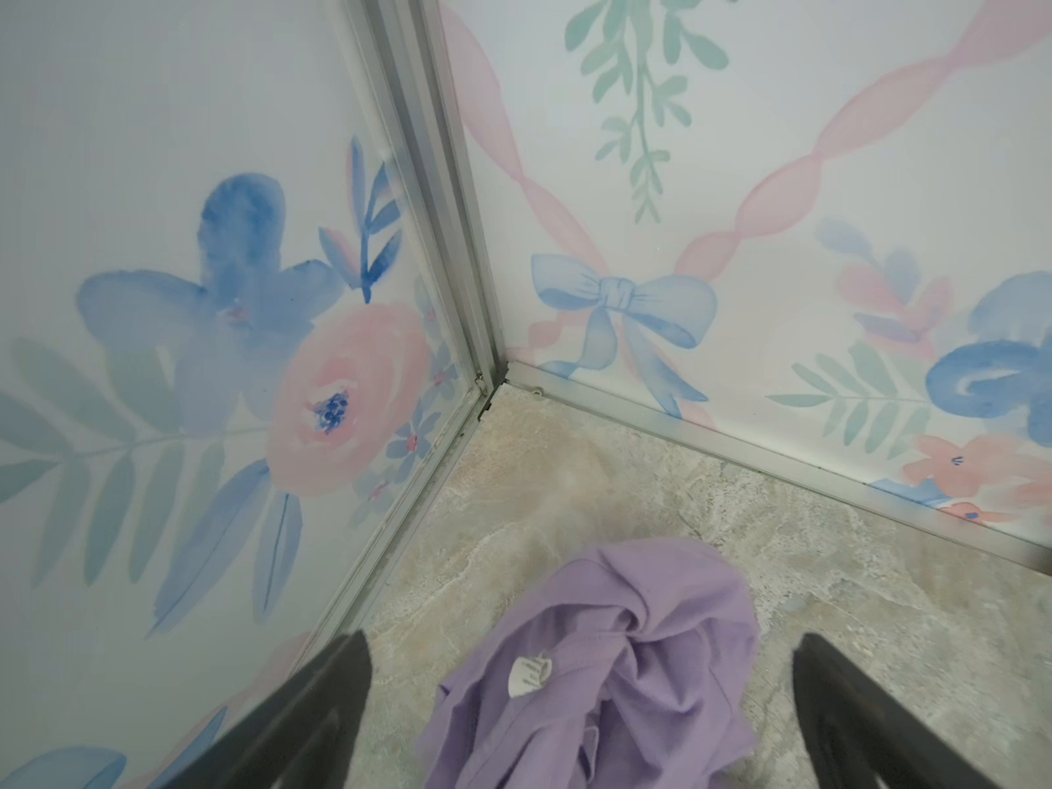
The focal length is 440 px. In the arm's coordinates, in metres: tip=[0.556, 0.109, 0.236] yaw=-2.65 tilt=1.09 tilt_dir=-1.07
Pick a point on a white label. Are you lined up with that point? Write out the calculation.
White label: at (530, 672)
Spot straight below the gripper: (577, 700)
Error right in the image ≈ -0.020 m
Error up in the image ≈ 0.011 m
Image right, in the arm's axes = (cos(yaw), sin(yaw)) = (cos(-2.65), sin(-2.65)) = (-0.882, -0.472)
Image up, in the arm's axes = (-sin(yaw), cos(yaw)) = (0.472, -0.882)
Move = error right · image right + error up · image up = -0.020 · (-0.882, -0.472) + 0.011 · (0.472, -0.882) = (0.023, 0.000) m
Target = tip + move = (0.556, 0.109) + (0.023, 0.000) = (0.579, 0.109) m
Length of the move = √(0.023² + 0.000²) = 0.023 m
Lined up (within 0.02 m)? 0.023 ≥ 0.02, so no
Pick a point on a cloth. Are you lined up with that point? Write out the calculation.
Cloth: at (639, 617)
Spot straight below the gripper: (577, 700)
Error right in the image ≈ 0.027 m
Error up in the image ≈ 0.030 m
Image right, in the arm's axes = (cos(yaw), sin(yaw)) = (cos(-2.65), sin(-2.65)) = (-0.882, -0.472)
Image up, in the arm's axes = (-sin(yaw), cos(yaw)) = (0.472, -0.882)
Move = error right · image right + error up · image up = 0.027 · (-0.882, -0.472) + 0.030 · (0.472, -0.882) = (-0.010, -0.039) m
Target = tip + move = (0.556, 0.109) + (-0.010, -0.039) = (0.546, 0.070) m
Length of the move = √((-0.010)² + (-0.039)²) = 0.040 m
Lined up (within 0.02 m)? 0.040 ≥ 0.02, so no
